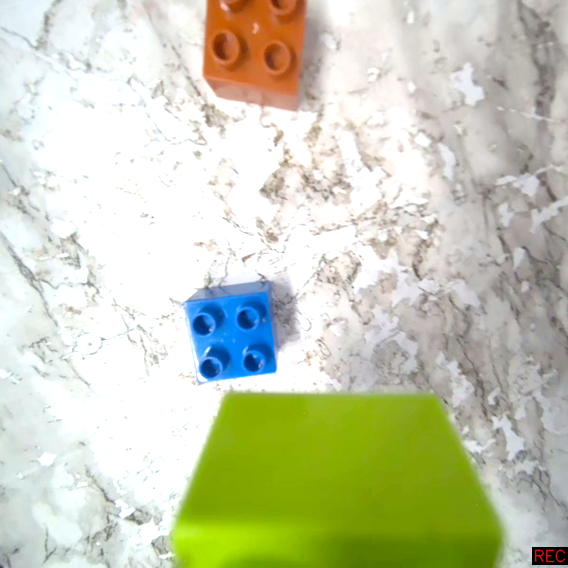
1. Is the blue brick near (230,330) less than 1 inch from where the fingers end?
no
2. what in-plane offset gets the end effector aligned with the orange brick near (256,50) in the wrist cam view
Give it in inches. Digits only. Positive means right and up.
-0.8, +4.1
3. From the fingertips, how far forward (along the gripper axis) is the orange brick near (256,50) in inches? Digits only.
2.4
